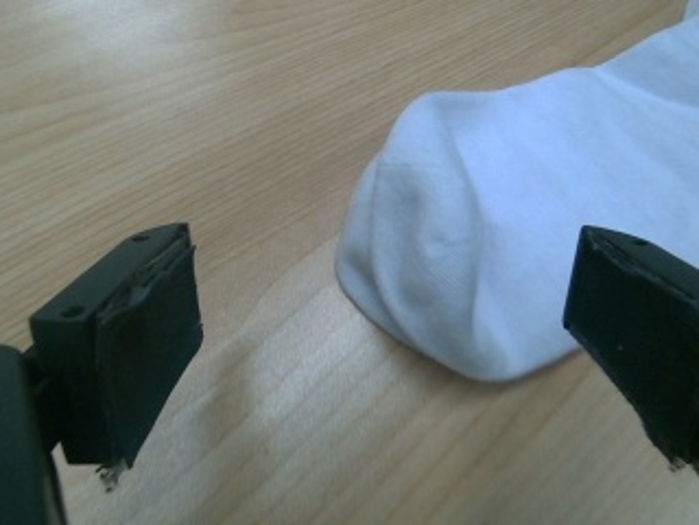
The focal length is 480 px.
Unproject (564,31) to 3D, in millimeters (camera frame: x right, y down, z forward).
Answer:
(88, -94, 192)

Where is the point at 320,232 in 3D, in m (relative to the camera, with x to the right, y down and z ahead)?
(-0.009, -0.009, 0.146)

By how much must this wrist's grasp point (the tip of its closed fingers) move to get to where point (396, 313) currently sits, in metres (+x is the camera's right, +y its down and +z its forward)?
(0.007, 0.018, 0.019)

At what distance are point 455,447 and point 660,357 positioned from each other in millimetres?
59

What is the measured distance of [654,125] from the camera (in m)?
0.17

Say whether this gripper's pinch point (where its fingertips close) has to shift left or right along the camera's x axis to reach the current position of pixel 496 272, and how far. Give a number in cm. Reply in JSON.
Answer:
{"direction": "right", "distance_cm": 3.7}

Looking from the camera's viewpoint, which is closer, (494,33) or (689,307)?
(689,307)

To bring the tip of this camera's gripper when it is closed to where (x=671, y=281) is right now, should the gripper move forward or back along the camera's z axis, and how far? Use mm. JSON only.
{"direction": "back", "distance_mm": 32}

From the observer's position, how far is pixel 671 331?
0.243ft

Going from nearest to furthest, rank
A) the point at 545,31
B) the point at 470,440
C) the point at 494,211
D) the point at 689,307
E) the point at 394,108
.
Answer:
the point at 689,307
the point at 470,440
the point at 494,211
the point at 394,108
the point at 545,31

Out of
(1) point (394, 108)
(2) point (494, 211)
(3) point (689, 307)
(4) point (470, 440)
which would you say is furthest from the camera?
(1) point (394, 108)

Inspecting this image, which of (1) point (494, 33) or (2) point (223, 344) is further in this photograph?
(1) point (494, 33)

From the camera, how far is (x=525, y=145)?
16.2 centimetres

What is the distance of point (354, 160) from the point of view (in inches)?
6.24

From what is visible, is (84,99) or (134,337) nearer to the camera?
(134,337)

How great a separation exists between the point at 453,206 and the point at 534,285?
3.8cm

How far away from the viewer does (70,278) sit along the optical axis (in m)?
0.14

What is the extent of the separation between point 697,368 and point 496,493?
0.210ft

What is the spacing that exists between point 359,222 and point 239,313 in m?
0.04

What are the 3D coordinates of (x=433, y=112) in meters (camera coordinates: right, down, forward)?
(0.025, -0.044, 0.140)

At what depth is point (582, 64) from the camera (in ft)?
0.60

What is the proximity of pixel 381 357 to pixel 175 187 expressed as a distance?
0.08m

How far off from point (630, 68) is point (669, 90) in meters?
0.02

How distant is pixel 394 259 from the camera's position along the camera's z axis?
0.419 ft

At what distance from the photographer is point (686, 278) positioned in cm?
7.6

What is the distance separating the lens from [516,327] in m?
0.13

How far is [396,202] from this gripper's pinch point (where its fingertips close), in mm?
24
